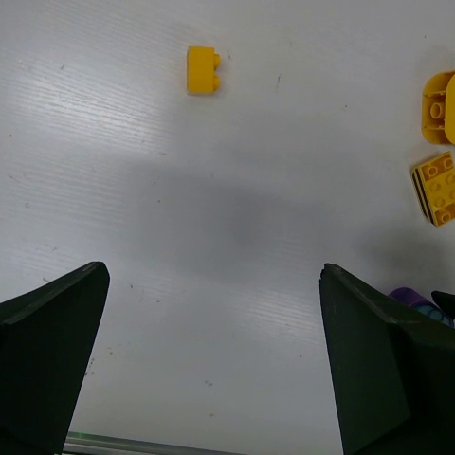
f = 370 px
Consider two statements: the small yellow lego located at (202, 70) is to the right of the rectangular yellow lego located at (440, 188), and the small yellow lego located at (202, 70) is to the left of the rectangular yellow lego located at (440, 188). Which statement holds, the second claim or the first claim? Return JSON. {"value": "the second claim"}
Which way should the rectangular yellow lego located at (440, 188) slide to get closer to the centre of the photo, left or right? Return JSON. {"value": "left"}
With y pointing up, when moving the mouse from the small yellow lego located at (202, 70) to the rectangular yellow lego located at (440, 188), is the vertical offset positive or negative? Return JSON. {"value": "negative"}
